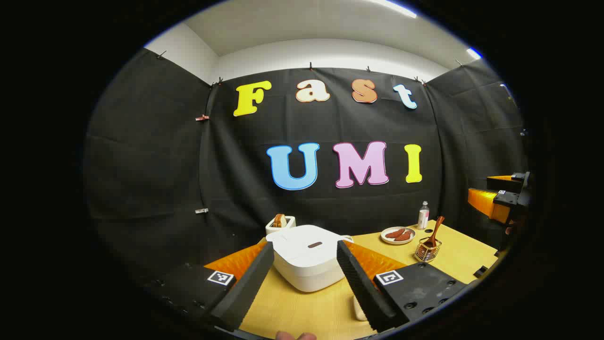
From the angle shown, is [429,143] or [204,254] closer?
[204,254]

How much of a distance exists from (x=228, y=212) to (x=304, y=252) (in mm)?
708

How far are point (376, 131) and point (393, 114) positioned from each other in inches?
9.89

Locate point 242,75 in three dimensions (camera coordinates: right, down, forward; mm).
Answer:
(-520, -958, 972)

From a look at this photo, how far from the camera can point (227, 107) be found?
94.3 cm

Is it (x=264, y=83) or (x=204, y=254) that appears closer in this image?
(x=204, y=254)

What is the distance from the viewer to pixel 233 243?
892mm

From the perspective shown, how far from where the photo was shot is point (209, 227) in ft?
2.811

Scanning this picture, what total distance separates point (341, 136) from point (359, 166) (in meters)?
0.240

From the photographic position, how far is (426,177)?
84.9 cm

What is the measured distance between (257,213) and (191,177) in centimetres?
52.8

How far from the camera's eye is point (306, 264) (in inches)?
13.40

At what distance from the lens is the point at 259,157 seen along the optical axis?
36.28 inches

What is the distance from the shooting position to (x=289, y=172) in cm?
91.1

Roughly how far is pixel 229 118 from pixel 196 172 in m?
0.491

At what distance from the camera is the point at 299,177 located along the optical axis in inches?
35.77

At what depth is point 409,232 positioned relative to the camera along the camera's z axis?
64.1 centimetres

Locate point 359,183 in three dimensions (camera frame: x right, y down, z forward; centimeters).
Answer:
(35.6, 7.1, 88.6)

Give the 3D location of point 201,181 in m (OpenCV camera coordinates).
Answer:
(-0.698, 0.065, 0.875)

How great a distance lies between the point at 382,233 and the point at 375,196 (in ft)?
0.910
